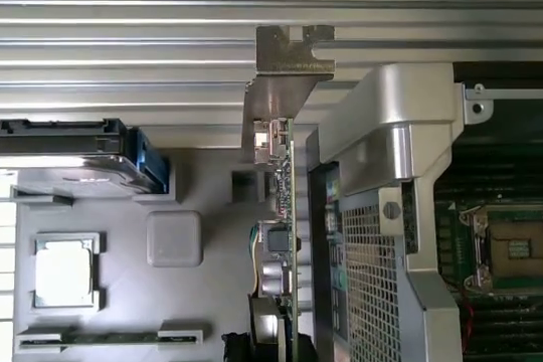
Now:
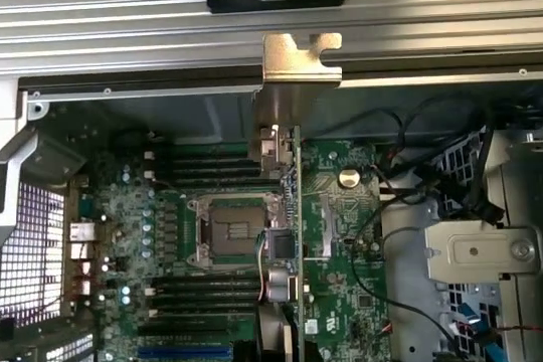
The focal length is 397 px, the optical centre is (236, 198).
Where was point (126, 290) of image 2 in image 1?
hidden
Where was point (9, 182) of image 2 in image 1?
[420, 209]
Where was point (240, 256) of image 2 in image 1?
[522, 279]
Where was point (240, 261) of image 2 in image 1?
[525, 285]
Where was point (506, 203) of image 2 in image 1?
out of view
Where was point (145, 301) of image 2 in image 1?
hidden
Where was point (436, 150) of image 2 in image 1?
out of view
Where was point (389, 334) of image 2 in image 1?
out of view
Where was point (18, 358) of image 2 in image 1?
out of view
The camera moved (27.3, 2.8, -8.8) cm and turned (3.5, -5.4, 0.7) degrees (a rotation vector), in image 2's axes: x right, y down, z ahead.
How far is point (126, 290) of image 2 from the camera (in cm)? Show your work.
In image 1: hidden, so can't triangulate
Depth ≈ 38.8 cm
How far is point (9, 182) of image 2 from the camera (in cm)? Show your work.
In image 1: (420, 209)
Lens distortion: small
Corrected for the turn = (420, 209) rotated by (-3.5, 5.4, -0.7) degrees = (469, 232)
Shift in x = 469 - 9 = 460 px
Pixels from centre = 469 - 236 = 233 px
Depth = (focal length × move right - pixels from centre × move ahead) / shift = (397 × 27.3 - 233 × (-8.8)) / 460 = (10838.1 - (-2050.4)) / 460 = 12888.5 / 460 = 28.0 cm
